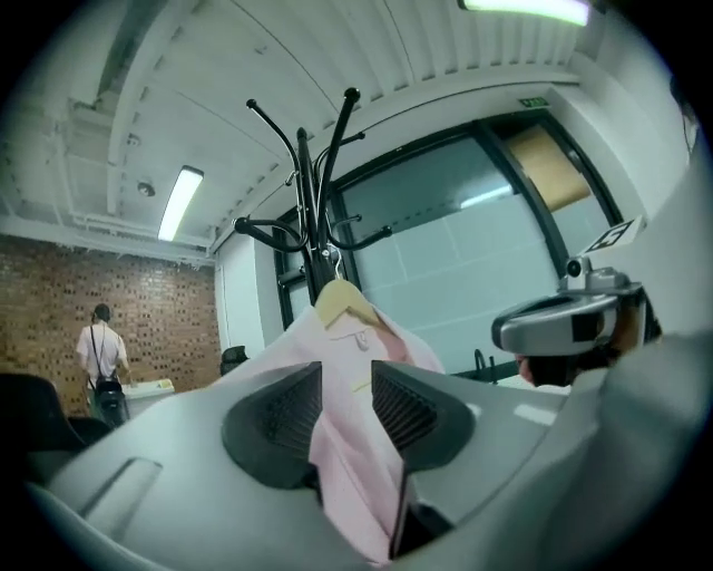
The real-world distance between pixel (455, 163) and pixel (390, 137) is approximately 0.6 m.
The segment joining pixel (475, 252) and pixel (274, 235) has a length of 2.2 m.
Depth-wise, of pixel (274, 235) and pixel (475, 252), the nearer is pixel (475, 252).
